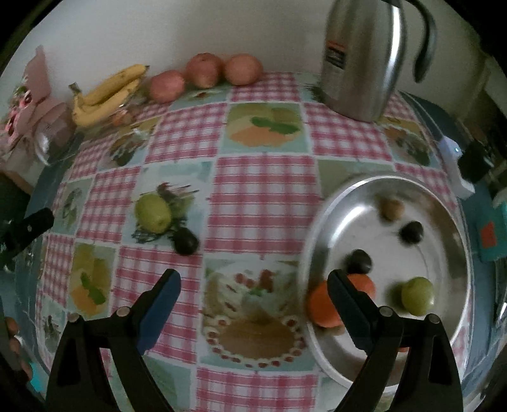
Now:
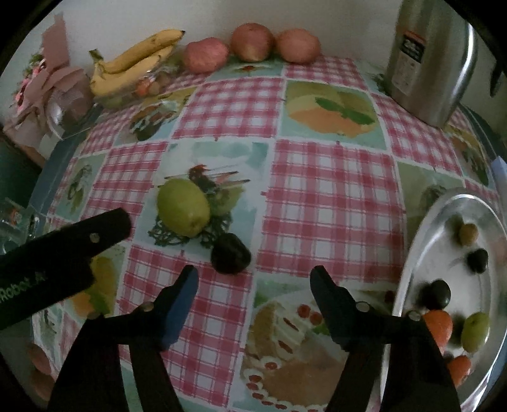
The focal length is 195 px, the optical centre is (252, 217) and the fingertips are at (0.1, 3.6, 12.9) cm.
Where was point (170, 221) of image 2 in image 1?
[146, 224]
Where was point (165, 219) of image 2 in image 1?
[143, 223]
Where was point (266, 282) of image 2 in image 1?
[211, 259]
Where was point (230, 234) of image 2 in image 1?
[184, 227]
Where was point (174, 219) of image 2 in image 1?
[148, 222]
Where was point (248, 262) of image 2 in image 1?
[199, 247]
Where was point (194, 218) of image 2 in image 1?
[160, 220]
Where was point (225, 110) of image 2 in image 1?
[181, 137]
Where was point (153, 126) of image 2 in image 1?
[129, 153]
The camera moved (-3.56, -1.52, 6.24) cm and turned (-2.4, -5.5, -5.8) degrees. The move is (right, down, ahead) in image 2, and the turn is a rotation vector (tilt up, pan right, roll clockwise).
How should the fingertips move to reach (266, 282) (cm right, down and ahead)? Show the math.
In image 1: (211, 259)
Lens distortion: small
With the camera's turn undone = (211, 259) rotated by (2.4, 5.5, 5.8) degrees = (227, 247)
Shift in x = 227 - 266 = -39 px
Pixels from centre = 227 - 252 = -25 px
Depth = (focal length * move right - pixels from centre * move ahead) / shift = (195 * (-3.56) - (-25) * 6.24) / (-39) = (-694.2 - (-156)) / (-39) = -538.2 / (-39) = 13.8 cm
Right of the camera ~ 1.0 cm
Down from the camera ~ 4.8 cm
Offset = (right, down, depth) - fingertips = (1.0, 4.8, 13.8) - (0.1, 3.6, 12.9) = (0.9, 1.2, 0.9) cm
Between the fingers? maybe
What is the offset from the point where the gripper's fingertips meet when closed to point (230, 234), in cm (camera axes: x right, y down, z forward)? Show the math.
In image 1: (184, 227)
Lens distortion: too large to triangulate
Estimated depth ~ 13.0 cm
Right of the camera = (x - centre x) * depth / focal length = (230 - 252) * 13.0 / 195 = -1.5 cm
Down from the camera = (y - centre y) * depth / focal length = (234 - 217) * 13.0 / 195 = 1.1 cm
Offset = (right, down, depth) - fingertips = (-1.5, 1.1, 13.0) - (0.1, 3.6, 12.9) = (-1.6, -2.5, 0.1) cm
Between the fingers? no
